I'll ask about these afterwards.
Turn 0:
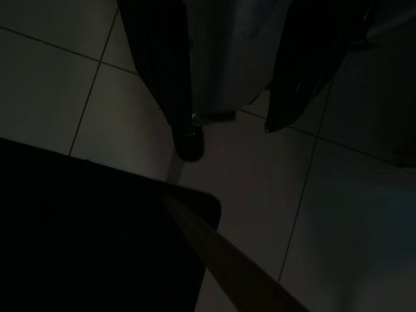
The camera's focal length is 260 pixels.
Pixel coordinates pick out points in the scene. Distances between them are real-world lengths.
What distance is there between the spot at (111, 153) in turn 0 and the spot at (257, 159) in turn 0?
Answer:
36.2 centimetres
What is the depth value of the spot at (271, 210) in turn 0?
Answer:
67.7 centimetres
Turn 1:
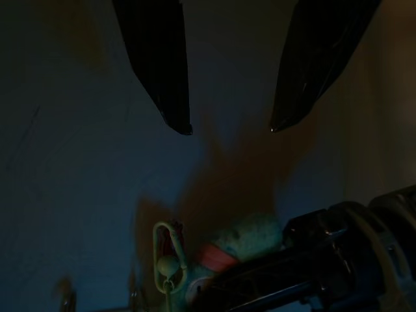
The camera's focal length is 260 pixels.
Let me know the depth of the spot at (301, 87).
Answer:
8.1 centimetres
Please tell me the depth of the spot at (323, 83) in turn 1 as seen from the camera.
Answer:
7.9 centimetres
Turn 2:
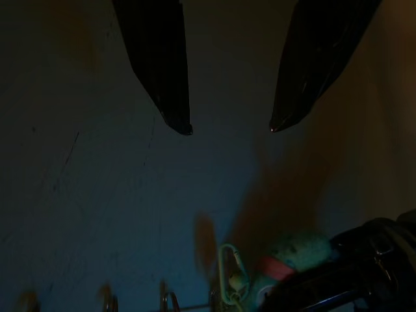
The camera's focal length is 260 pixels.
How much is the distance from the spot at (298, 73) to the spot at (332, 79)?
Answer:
1.0 centimetres
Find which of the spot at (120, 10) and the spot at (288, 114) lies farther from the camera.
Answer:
the spot at (288, 114)
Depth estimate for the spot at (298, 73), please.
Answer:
8.0 centimetres
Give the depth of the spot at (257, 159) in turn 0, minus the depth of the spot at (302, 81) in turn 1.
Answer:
58.6 centimetres
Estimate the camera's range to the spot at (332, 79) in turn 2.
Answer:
7.8 centimetres
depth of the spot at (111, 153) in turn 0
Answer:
61.5 centimetres
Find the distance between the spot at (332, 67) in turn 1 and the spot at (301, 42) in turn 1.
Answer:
1.1 centimetres
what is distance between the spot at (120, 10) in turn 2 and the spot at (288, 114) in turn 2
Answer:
6.2 centimetres
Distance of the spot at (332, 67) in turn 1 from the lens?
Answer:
7.4 centimetres
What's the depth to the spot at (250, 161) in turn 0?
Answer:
66.3 centimetres
